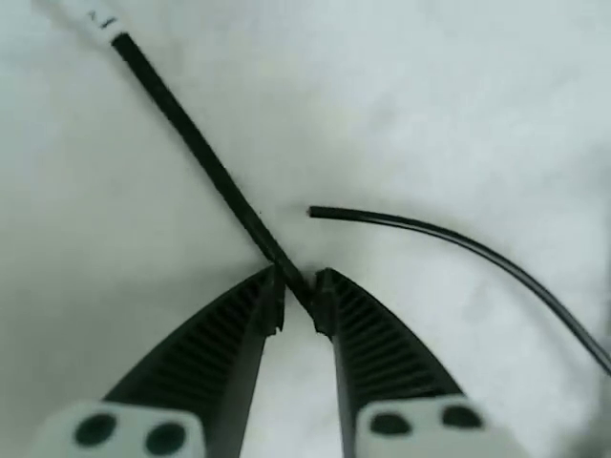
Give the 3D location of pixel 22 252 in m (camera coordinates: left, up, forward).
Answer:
(0.087, -0.009, 0.137)

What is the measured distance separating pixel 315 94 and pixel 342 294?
0.061 m

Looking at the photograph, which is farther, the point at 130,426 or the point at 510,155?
the point at 510,155

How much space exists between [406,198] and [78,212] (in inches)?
4.02

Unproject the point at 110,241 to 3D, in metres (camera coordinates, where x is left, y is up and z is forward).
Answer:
(0.059, -0.006, 0.136)

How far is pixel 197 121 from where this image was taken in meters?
0.133

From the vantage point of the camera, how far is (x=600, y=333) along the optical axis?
5.58 inches

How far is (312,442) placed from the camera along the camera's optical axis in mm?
146

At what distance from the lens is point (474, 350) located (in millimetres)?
143

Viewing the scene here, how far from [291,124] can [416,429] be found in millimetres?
92

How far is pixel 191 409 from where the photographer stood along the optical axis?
0.083 meters

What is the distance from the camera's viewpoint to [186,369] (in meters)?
0.092

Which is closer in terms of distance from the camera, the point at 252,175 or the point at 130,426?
the point at 130,426

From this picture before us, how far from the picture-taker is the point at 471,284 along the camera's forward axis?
0.139 m

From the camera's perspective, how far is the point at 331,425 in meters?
0.146

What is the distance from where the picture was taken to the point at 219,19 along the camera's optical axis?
5.13 inches

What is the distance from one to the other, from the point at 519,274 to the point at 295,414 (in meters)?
0.086

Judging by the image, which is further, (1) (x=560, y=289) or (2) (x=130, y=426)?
(1) (x=560, y=289)

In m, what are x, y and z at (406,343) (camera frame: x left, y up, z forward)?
(-0.024, -0.027, 0.098)

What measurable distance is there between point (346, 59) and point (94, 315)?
4.42 inches

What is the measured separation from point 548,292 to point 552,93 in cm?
6.2
